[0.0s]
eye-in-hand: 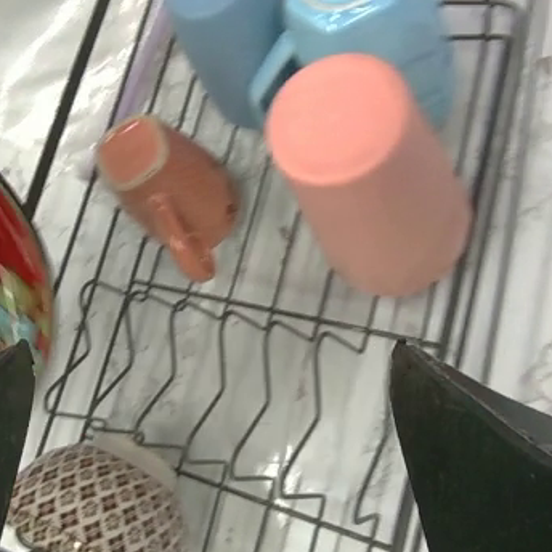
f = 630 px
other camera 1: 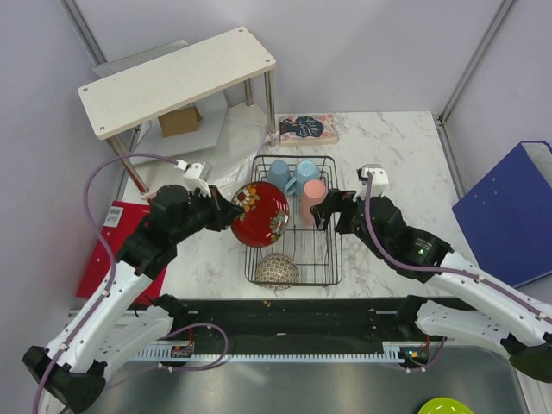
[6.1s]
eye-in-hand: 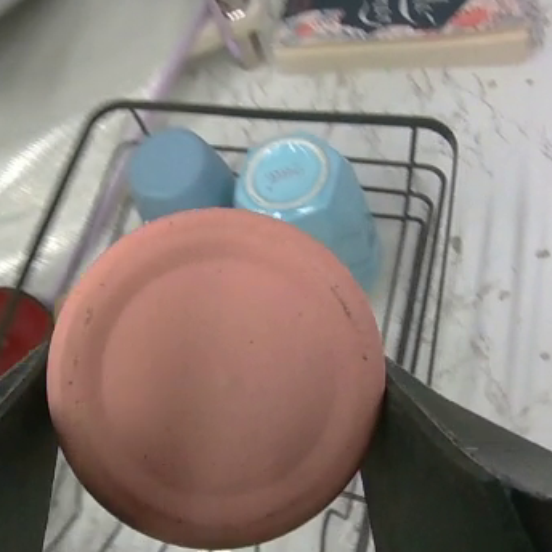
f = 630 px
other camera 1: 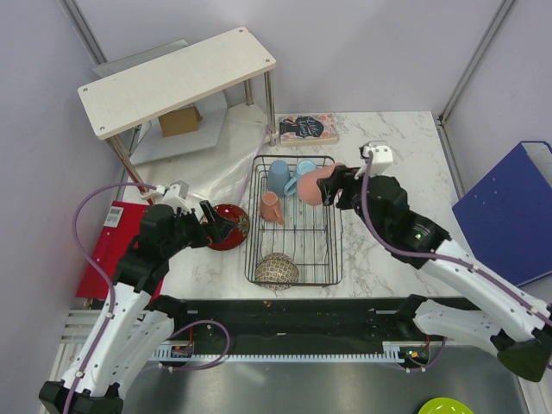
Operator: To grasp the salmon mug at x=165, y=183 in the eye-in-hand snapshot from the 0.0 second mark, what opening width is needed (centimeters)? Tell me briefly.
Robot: Probably around 5.9 cm.
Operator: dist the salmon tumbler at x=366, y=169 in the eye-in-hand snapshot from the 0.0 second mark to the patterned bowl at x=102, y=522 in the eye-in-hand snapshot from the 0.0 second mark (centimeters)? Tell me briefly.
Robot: roughly 19.8 cm
